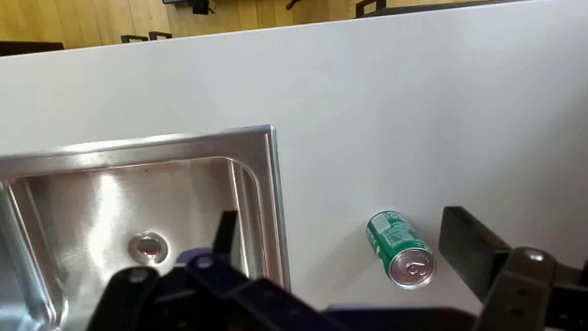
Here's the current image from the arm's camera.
Which is it in the photo: is the silver lid to the left or to the right of the drain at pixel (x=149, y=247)? Right.
Would the silver lid be too wide to fit between fingers spread 1 inch apart? (Y/N) Y.
would the drain travel farther from the camera or closer to it on its way to the silver lid? Closer.
